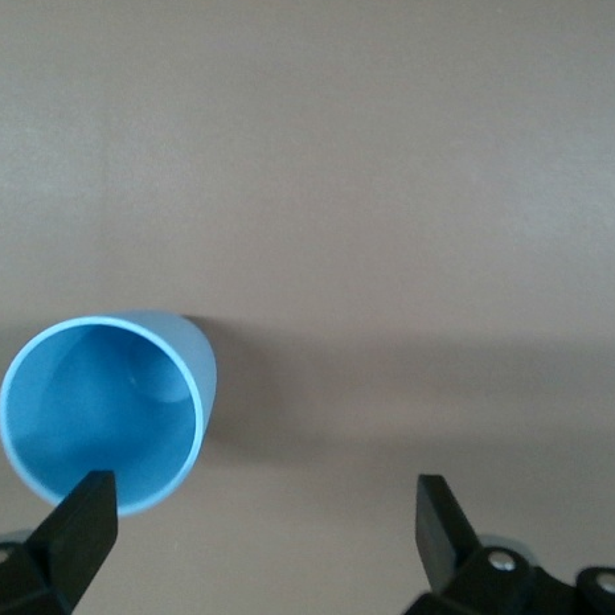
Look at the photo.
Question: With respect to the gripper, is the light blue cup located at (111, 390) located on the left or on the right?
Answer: left

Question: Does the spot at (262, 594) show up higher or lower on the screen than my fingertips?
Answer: lower

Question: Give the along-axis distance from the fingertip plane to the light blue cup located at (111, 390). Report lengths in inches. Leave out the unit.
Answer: 4.3

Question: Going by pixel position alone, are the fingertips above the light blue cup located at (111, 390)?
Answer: no

